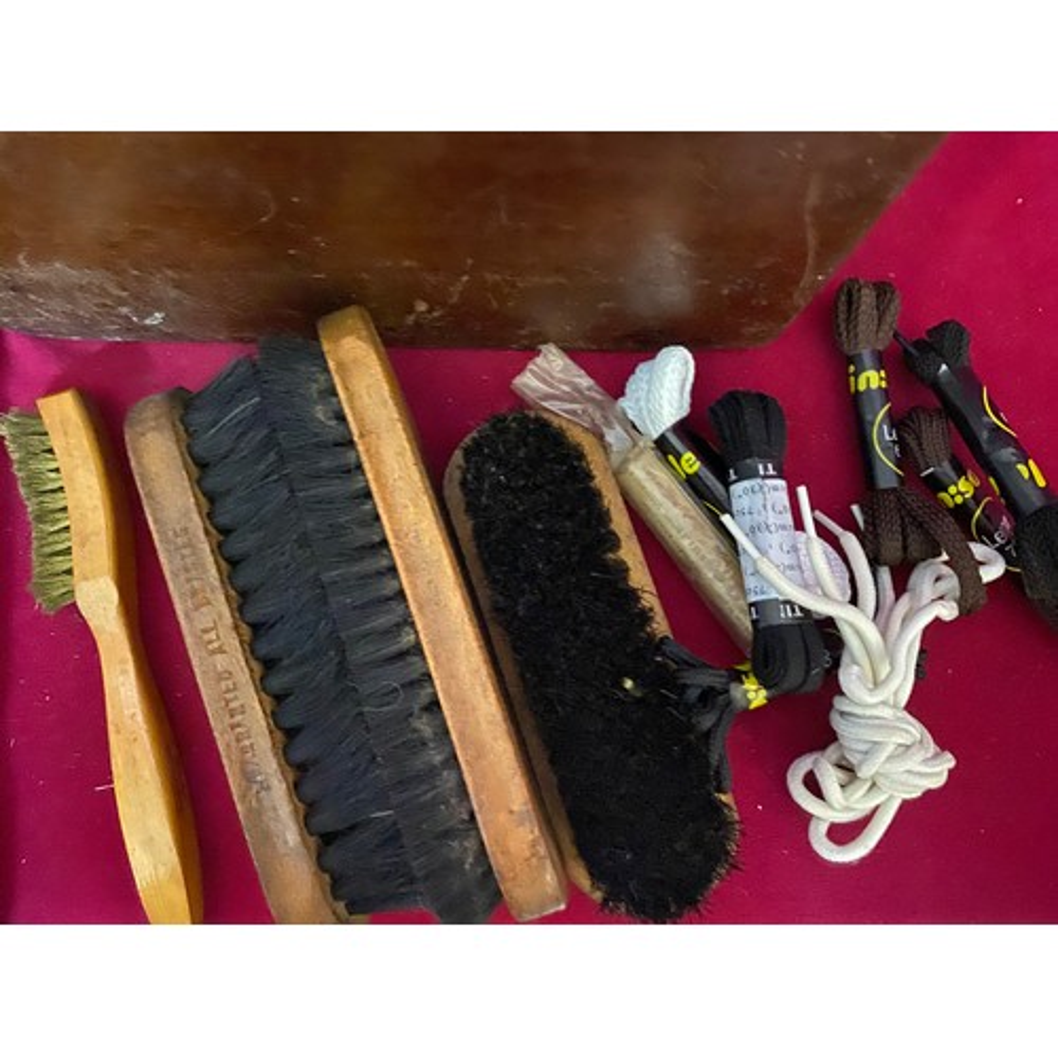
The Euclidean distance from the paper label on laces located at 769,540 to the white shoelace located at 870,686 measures 5.0 cm.
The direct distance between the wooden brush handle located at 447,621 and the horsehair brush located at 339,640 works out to 3.8 cm.
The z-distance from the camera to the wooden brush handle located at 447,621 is 47.0 cm.
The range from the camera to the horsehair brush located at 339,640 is 48.9 cm.
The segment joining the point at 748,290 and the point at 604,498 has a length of 7.3 cm.
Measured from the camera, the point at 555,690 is 48.2 cm away.
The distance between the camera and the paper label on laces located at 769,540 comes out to 48.8 cm.
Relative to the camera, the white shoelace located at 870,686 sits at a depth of 48.1 cm.
